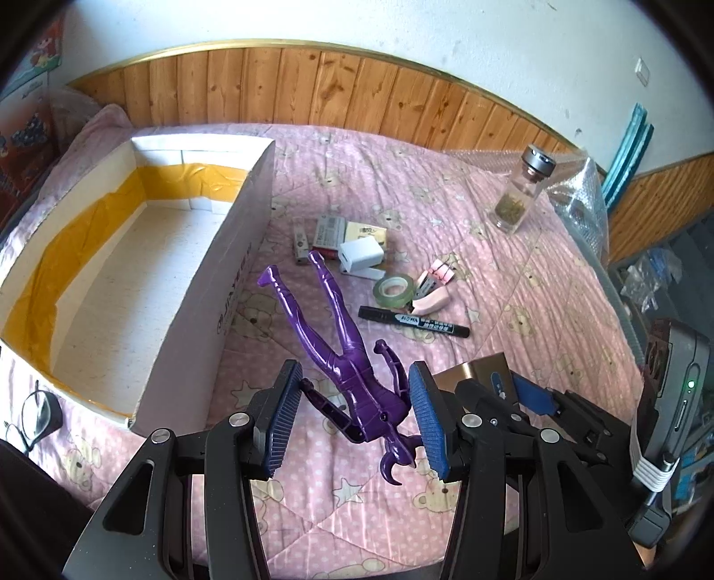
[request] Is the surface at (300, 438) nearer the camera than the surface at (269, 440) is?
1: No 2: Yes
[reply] 1
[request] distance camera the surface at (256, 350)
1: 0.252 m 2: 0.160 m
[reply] 1
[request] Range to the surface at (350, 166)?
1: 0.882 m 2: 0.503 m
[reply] 2
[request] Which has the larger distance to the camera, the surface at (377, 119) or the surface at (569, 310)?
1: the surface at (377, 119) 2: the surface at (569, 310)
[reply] 1
